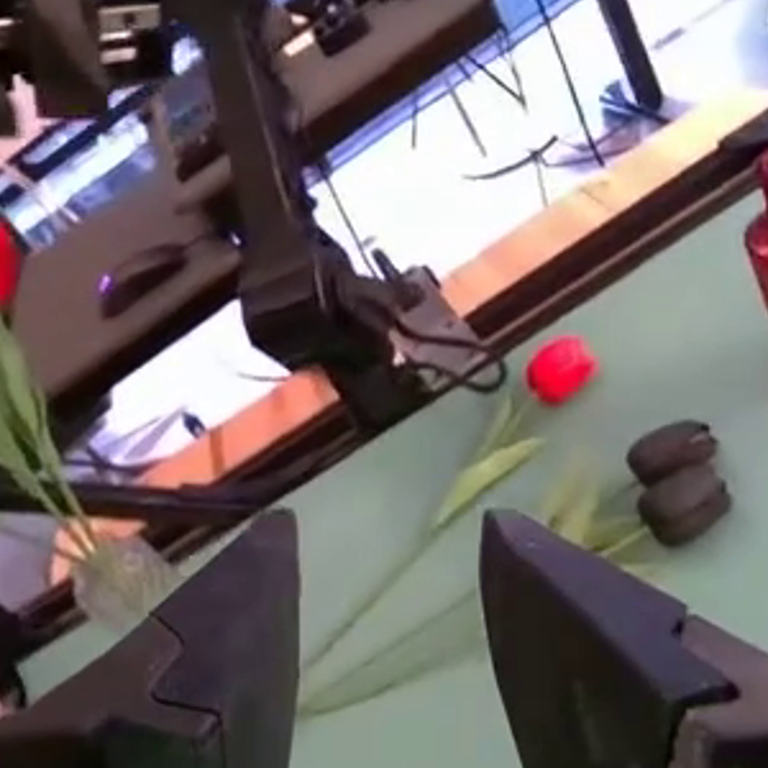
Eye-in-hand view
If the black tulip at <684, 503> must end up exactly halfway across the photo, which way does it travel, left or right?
Left
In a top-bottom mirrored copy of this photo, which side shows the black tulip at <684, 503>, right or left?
Right
